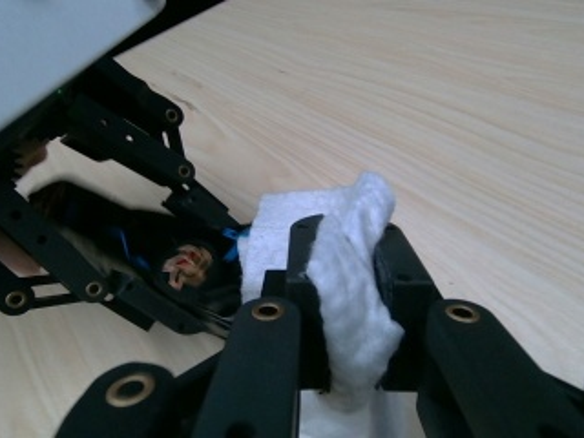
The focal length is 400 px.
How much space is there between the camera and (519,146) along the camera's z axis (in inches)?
8.96

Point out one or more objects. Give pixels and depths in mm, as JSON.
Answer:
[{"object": "white wipe", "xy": [345, 254], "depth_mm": 83}]

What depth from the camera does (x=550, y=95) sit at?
0.824 ft

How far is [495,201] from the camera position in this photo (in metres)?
0.205

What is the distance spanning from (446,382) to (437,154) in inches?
7.82

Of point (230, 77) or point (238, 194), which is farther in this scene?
point (230, 77)

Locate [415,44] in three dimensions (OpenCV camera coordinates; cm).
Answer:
(10.5, -14.9, 33.4)

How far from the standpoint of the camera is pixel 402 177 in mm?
232

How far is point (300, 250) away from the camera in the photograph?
0.084 metres

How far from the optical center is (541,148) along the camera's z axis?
0.729 ft

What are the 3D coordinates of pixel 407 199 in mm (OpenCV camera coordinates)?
(65, -11, 220)

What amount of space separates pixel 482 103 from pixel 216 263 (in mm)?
211

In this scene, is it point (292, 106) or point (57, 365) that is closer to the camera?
point (57, 365)

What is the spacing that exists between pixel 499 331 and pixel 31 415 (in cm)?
20.8

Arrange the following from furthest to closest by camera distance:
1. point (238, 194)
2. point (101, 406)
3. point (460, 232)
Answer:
point (238, 194)
point (460, 232)
point (101, 406)

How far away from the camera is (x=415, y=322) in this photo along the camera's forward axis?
0.075 metres

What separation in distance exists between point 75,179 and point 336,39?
0.259 meters

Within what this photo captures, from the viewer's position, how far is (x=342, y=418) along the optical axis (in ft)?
0.275
